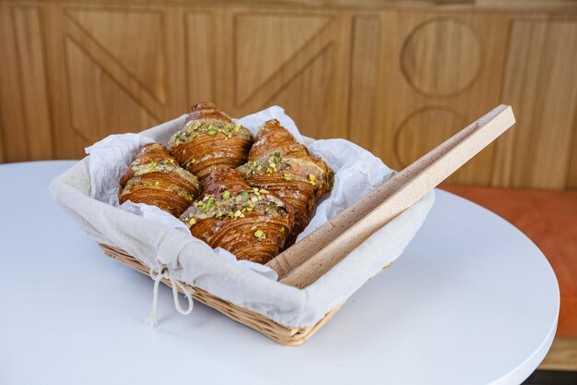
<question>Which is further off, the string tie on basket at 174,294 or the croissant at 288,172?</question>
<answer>The croissant.</answer>
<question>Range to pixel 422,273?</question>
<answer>~1066 millimeters.</answer>
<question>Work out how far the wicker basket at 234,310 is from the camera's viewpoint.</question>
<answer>~910 millimeters.</answer>
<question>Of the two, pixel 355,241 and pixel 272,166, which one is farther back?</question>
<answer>Pixel 272,166.</answer>
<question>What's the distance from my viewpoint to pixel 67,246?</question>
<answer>~1113 millimeters.</answer>
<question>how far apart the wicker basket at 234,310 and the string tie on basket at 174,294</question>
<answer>~60 millimeters.</answer>
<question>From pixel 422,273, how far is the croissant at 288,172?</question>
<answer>~188 millimeters.</answer>
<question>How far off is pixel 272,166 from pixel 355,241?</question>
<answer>~202 millimeters.</answer>
